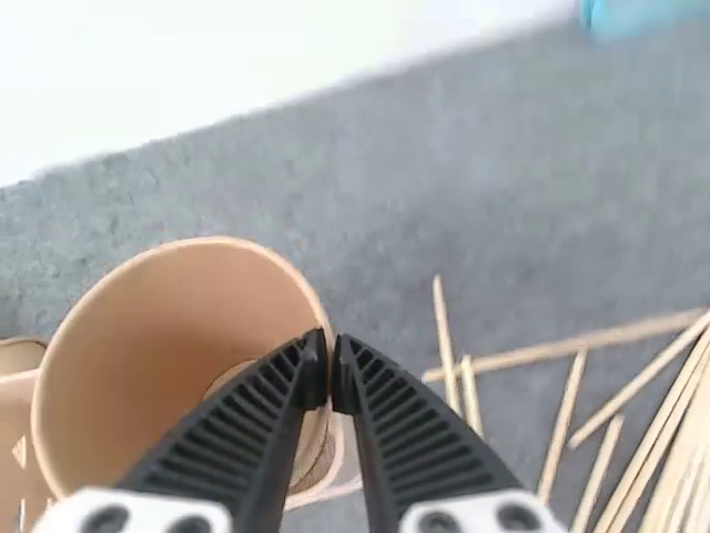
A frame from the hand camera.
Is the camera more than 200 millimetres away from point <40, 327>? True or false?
true
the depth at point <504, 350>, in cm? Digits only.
33.9
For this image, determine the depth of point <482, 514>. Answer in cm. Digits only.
7.4
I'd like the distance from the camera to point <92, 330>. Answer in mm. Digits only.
157
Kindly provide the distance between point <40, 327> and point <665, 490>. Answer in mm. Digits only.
450
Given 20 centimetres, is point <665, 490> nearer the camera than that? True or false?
false
